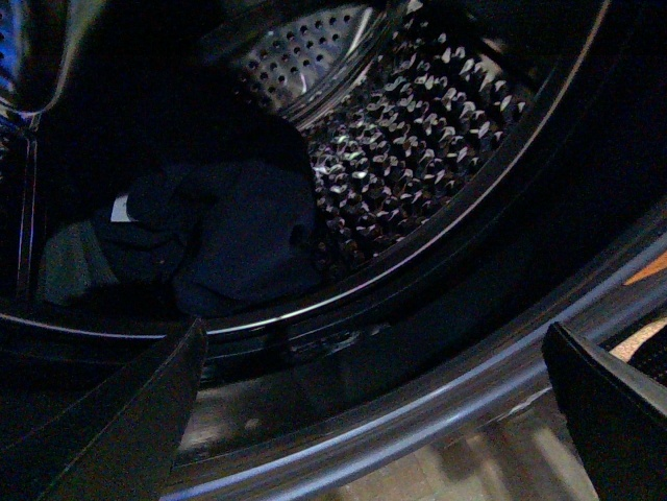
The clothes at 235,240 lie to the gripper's left.
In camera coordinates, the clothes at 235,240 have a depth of 300 millimeters.
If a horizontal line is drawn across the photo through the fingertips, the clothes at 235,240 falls above it.
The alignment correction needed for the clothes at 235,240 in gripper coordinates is 81 millimeters to the left and 73 millimeters down.
